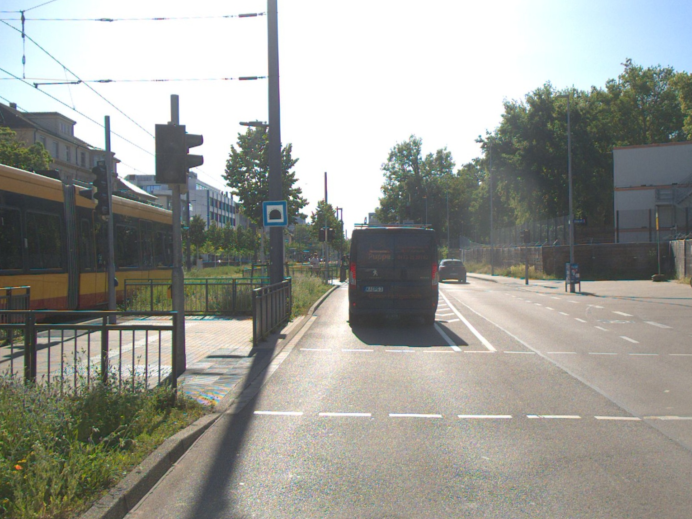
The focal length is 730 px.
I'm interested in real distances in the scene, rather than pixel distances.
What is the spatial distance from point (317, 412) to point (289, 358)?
3744mm

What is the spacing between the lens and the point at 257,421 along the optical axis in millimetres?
6976

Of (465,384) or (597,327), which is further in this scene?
(597,327)

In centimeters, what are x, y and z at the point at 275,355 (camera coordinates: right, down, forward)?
(-111, 144, 1153)

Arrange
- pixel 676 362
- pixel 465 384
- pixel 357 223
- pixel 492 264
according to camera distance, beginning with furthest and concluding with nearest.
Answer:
1. pixel 492 264
2. pixel 357 223
3. pixel 676 362
4. pixel 465 384

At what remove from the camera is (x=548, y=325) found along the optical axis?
16714 mm

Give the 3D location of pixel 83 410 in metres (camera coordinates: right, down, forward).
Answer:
(-1.88, 1.04, 5.36)

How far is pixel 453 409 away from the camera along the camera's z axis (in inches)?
302

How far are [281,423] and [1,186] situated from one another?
10195 mm

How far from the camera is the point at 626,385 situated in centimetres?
903

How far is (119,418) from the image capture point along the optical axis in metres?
5.93

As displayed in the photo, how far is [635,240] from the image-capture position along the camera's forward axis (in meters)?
50.8

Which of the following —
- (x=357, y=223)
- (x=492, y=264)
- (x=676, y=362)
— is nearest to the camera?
(x=676, y=362)

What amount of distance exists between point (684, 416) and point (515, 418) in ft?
5.87

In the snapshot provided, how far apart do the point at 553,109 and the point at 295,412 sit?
66.1 meters

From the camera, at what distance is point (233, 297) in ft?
64.8

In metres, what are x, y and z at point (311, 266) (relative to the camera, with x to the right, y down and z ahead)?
(-2.16, 0.45, 46.21)

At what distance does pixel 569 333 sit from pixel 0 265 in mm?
12677

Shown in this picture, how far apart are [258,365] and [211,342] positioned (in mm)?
3122

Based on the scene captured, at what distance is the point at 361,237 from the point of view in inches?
623

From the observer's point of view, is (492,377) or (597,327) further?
(597,327)

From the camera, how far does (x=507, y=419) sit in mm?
7179
